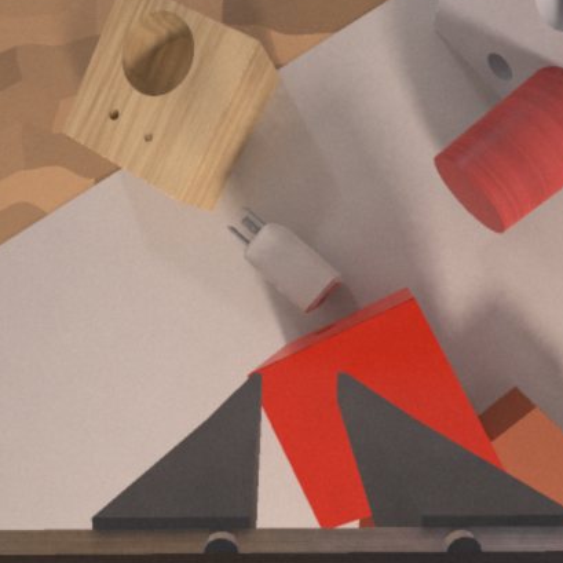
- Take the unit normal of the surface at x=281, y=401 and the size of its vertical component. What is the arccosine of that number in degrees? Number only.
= 0
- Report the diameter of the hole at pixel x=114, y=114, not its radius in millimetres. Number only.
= 6
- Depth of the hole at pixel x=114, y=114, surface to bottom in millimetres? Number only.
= 6
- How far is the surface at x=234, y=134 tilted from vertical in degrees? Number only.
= 0
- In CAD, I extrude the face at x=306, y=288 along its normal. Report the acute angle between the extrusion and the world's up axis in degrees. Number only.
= 0
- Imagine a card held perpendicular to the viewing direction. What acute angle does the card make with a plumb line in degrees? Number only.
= 75
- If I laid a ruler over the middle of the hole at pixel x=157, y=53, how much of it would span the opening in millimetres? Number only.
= 41
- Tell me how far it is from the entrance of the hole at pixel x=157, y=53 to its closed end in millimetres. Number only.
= 25
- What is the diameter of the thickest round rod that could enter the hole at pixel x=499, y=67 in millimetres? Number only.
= 15
